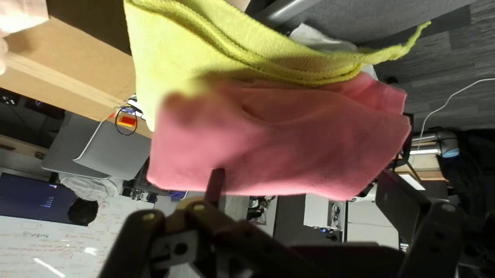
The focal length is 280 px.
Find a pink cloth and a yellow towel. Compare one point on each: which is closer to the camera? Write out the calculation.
Pink cloth: at (298, 140), depth: about 14.9 cm
Yellow towel: at (200, 43), depth: about 18.0 cm
Depths: 14.9 < 18.0
Closer: pink cloth
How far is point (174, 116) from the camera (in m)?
0.170
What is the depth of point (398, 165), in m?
1.282
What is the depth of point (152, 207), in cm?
378.6
